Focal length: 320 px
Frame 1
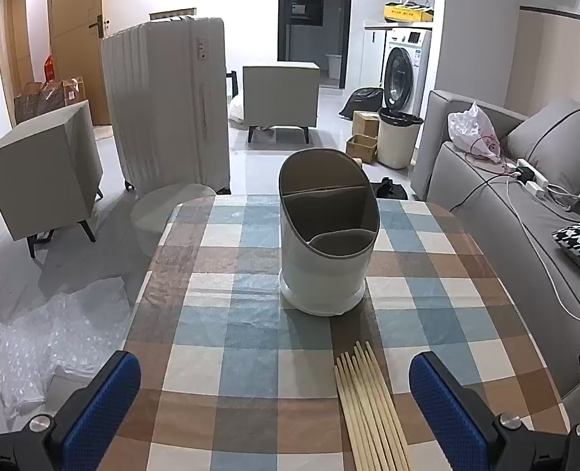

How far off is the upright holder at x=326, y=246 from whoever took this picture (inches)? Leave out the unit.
10.6
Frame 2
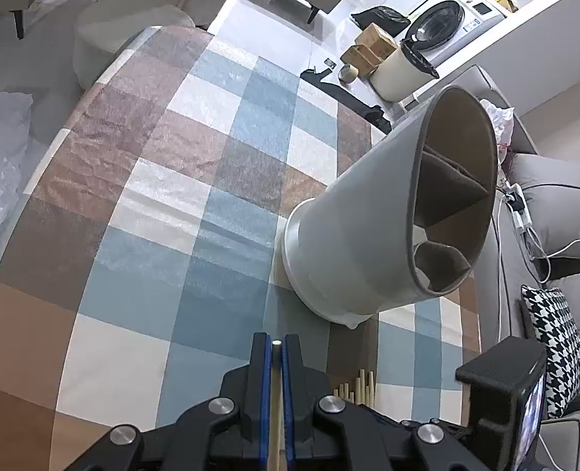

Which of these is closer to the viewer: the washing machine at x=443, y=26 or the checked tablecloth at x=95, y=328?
checked tablecloth
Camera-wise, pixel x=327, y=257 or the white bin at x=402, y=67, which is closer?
pixel x=327, y=257
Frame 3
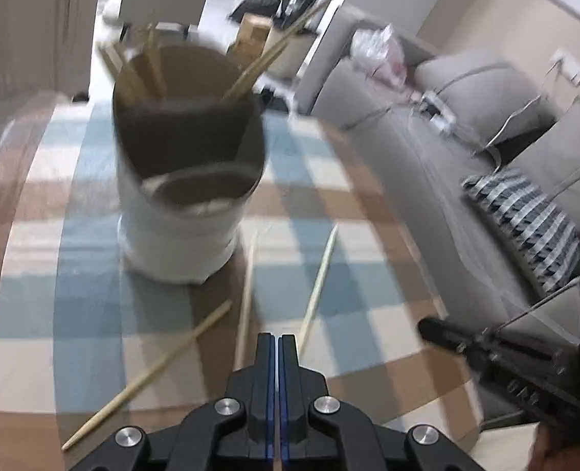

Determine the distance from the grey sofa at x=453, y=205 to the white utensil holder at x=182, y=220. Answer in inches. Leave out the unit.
23.6
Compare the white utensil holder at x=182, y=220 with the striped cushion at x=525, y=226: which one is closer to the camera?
white utensil holder
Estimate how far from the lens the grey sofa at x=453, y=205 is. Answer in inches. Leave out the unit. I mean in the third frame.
24.2
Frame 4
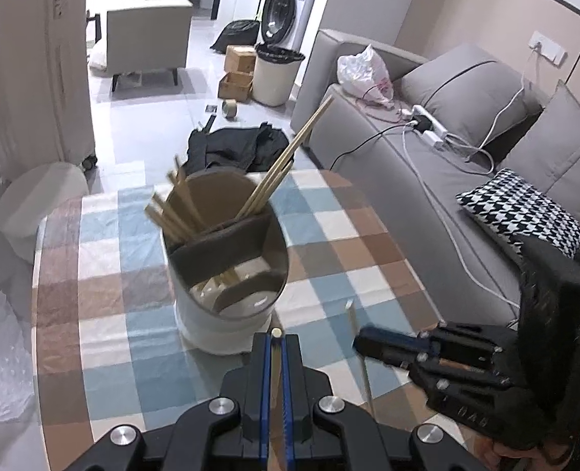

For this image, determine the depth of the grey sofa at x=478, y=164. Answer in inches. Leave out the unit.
36.8
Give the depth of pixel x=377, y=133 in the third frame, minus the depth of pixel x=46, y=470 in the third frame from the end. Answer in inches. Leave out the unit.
27.9
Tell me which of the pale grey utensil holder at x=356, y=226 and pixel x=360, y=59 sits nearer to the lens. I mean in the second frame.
pale grey utensil holder at x=356, y=226
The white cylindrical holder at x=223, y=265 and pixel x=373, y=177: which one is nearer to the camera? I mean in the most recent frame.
white cylindrical holder at x=223, y=265
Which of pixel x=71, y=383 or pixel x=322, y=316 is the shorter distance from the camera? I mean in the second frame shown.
pixel x=71, y=383
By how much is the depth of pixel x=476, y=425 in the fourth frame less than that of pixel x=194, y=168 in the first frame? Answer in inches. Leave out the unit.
35.6
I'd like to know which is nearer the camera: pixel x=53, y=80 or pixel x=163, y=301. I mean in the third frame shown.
pixel x=163, y=301
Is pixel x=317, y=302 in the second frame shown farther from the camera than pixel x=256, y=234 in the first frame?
no
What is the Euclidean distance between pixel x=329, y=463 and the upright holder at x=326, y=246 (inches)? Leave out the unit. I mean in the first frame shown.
7.2
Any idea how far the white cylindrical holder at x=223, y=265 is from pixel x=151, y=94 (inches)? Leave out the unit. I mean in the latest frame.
59.0
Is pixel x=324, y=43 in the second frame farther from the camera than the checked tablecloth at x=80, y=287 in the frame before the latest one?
yes
